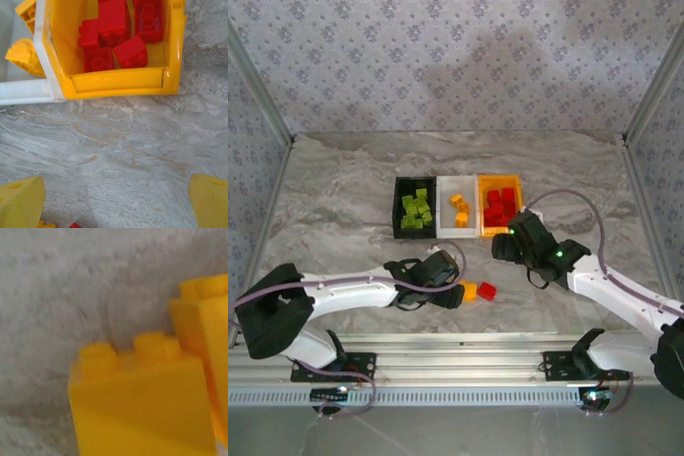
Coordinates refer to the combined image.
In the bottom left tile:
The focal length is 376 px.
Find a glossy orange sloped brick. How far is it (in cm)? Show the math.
Position in the image: (145, 446)
Edges: (78, 445), (211, 422)
Apparent size = sqrt((211 - 78)^2 + (445 - 422)^2) = 135 px
True size ≈ 3.1 cm
Depth = focal length * true size / apparent size = 376 * 3.1 / 135 = 8.6 cm
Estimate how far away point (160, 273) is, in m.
0.118
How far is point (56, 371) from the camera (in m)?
0.114
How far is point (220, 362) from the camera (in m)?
0.087
